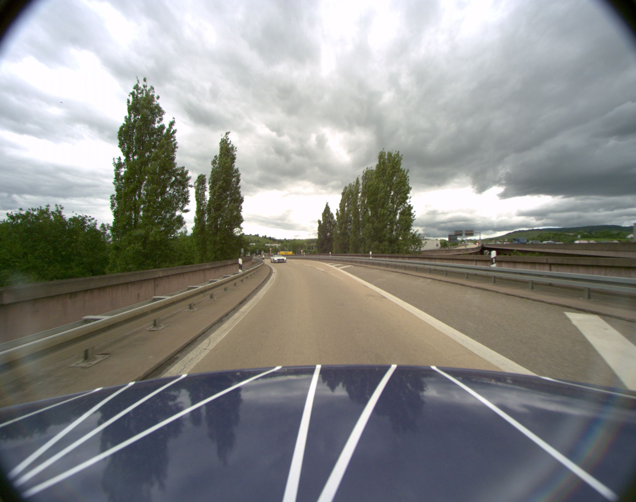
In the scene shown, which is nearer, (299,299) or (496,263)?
(299,299)

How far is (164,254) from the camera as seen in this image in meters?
15.8

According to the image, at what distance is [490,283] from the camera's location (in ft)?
26.8

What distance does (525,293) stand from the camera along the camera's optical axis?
7.14m

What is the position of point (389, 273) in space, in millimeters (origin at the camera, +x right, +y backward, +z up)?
(4537, -14390, -1289)

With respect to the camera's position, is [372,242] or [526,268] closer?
[526,268]

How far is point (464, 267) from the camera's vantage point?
10.8 m

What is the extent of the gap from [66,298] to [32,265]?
27.9 m

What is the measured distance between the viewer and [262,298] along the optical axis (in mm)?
8356

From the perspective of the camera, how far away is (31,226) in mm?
21791

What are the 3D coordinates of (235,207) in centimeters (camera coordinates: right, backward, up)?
(-947, -2530, 517)

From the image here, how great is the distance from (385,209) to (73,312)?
3289cm

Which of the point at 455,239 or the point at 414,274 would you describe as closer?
the point at 414,274

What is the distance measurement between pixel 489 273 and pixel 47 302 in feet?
35.6

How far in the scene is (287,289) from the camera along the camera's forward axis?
9.95 metres

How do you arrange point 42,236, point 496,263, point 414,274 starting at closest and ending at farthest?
point 496,263 < point 414,274 < point 42,236

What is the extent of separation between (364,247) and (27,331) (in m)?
36.3

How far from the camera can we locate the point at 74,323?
3811 millimetres

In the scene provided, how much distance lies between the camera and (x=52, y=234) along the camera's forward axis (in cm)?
2207

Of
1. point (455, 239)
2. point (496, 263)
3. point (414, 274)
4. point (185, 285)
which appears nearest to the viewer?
point (185, 285)

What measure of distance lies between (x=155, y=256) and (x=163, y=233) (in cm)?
159

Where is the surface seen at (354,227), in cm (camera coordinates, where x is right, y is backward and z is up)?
(686, -4374, 510)

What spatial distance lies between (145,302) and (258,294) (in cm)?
407
